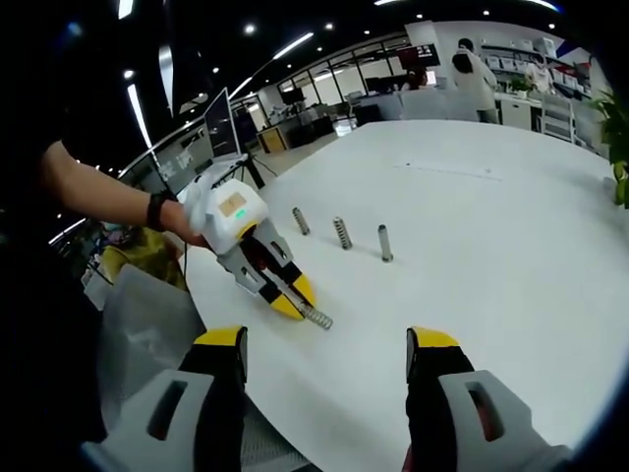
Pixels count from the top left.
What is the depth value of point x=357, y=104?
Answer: 424.5cm.
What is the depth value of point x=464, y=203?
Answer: 32.0cm.
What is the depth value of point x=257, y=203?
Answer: 19.2cm.
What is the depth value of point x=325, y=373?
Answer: 19.7cm.
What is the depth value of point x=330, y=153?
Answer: 79.2cm.
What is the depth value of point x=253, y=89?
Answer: 464.9cm.
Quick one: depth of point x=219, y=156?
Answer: 71.5cm.
